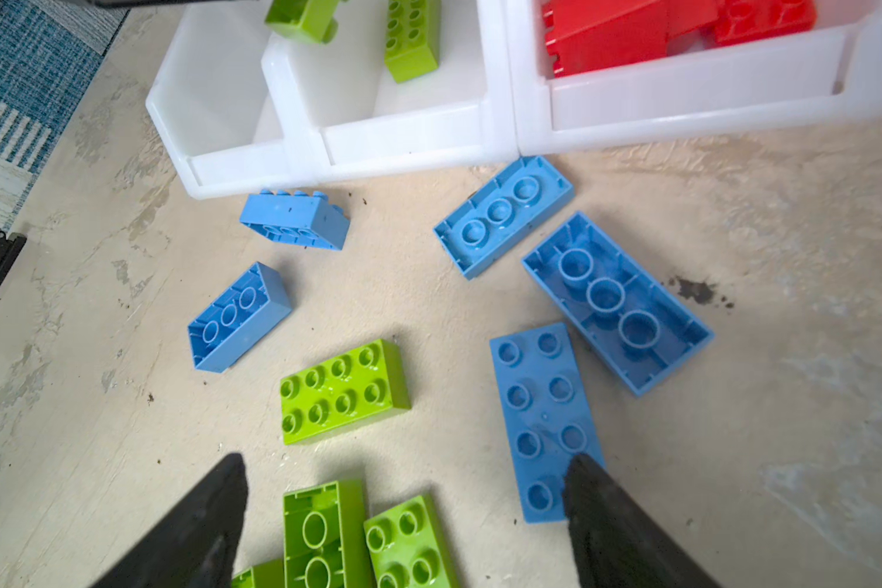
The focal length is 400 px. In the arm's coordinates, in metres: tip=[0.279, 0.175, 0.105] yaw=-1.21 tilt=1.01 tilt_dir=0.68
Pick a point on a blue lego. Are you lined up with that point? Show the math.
Blue lego: pixel (527, 191)
Going straight down, the gripper lands at: (498, 478)
Error right in the picture ≈ 0.031 m
Error up in the picture ≈ 0.120 m
Picture right, in the arm's axes = (cos(yaw), sin(yaw)) = (cos(-1.21), sin(-1.21)) = (0.353, -0.936)
Picture up, in the arm's axes = (-sin(yaw), cos(yaw)) = (0.936, 0.353)
Move = error right × picture right + error up × picture up = 0.031 × (0.353, -0.936) + 0.120 × (0.936, 0.353) = (0.123, 0.013) m
Goal = tip + move = (0.279, 0.175) + (0.123, 0.013) = (0.402, 0.188) m
Distance to move = √(0.123² + 0.013²) = 0.124 m
Lined up (within 0.02 m)? 0.124 ≥ 0.02, so no
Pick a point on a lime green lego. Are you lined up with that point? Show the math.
Lime green lego: pixel (328, 578)
Going straight down, the gripper lands at: (498, 478)
Error right in the picture ≈ -0.073 m
Error up in the picture ≈ -0.034 m
Picture right, in the arm's axes = (cos(yaw), sin(yaw)) = (cos(-1.21), sin(-1.21)) = (0.353, -0.936)
Picture up, in the arm's axes = (-sin(yaw), cos(yaw)) = (0.936, 0.353)
Move = error right × picture right + error up × picture up = -0.073 × (0.353, -0.936) + (-0.034) × (0.936, 0.353) = (-0.058, 0.056) m
Goal = tip + move = (0.279, 0.175) + (-0.058, 0.056) = (0.221, 0.231) m
Distance to move = √((-0.058)² + 0.056²) = 0.081 m
Lined up (within 0.02 m)? 0.081 ≥ 0.02, so no
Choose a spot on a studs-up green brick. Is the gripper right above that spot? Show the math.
Studs-up green brick: pixel (340, 396)
Going straight down, the gripper lands at: (498, 478)
Error right in the picture ≈ -0.065 m
Error up in the picture ≈ 0.033 m
Picture right, in the arm's axes = (cos(yaw), sin(yaw)) = (cos(-1.21), sin(-1.21)) = (0.353, -0.936)
Picture up, in the arm's axes = (-sin(yaw), cos(yaw)) = (0.936, 0.353)
Move = error right × picture right + error up × picture up = -0.065 × (0.353, -0.936) + 0.033 × (0.936, 0.353) = (0.008, 0.072) m
Goal = tip + move = (0.279, 0.175) + (0.008, 0.072) = (0.287, 0.247) m
Distance to move = √(0.008² + 0.072²) = 0.072 m
Lined up (within 0.02 m)? 0.072 ≥ 0.02, so no
